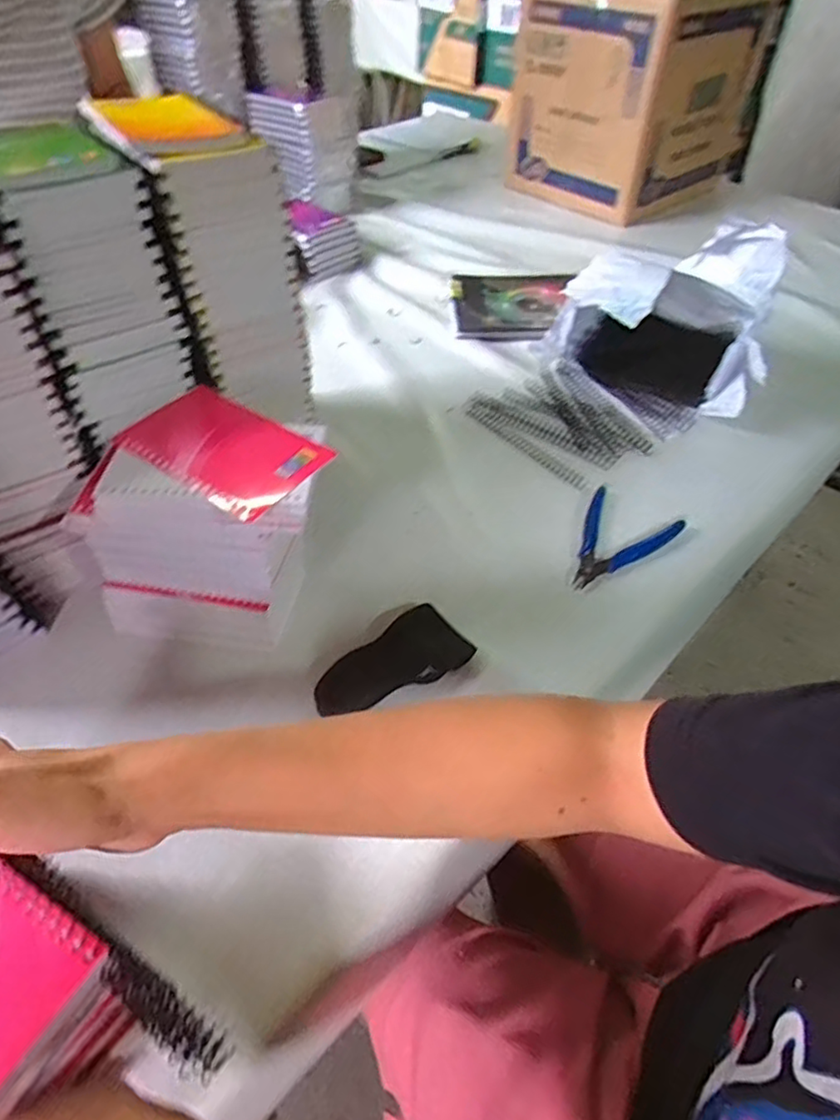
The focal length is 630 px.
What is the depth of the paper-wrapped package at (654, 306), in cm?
68.2
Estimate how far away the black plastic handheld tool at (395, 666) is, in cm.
46.4
